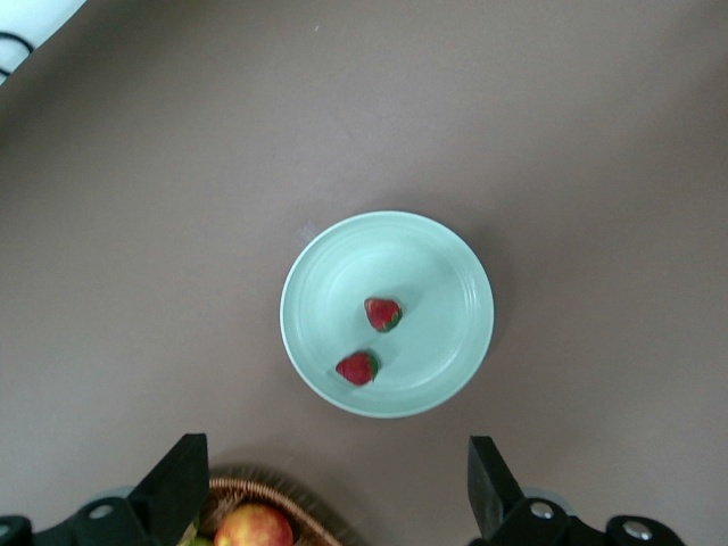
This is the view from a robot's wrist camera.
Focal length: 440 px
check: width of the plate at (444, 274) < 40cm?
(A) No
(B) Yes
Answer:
(B)
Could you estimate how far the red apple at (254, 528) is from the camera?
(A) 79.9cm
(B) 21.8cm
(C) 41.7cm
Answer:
(C)
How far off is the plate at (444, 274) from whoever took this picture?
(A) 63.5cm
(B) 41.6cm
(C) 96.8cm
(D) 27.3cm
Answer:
(B)
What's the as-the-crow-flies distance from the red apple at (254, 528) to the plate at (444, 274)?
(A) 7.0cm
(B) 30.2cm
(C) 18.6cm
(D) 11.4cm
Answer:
(B)
